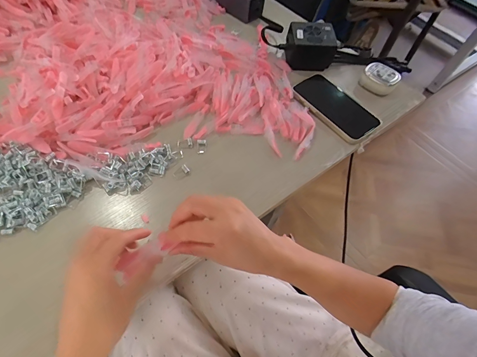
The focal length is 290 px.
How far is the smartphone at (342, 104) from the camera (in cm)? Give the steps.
Opposite edges: (301, 81), (368, 135)
Real size parallel to the image plane ≈ 14.3 cm
Size in the image = √((368 - 301)² + (135 - 81)²) = 86 px
Distance = focal length · real size / size in the image = 290 · 14.3 / 86 = 48.2 cm
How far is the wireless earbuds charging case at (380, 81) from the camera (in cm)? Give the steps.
Opposite edges: (363, 70), (396, 87)
Real size parallel to the image plane ≈ 6.5 cm
Size in the image = √((396 - 363)² + (87 - 70)²) = 37 px
Distance = focal length · real size / size in the image = 290 · 6.5 / 37 = 50.9 cm
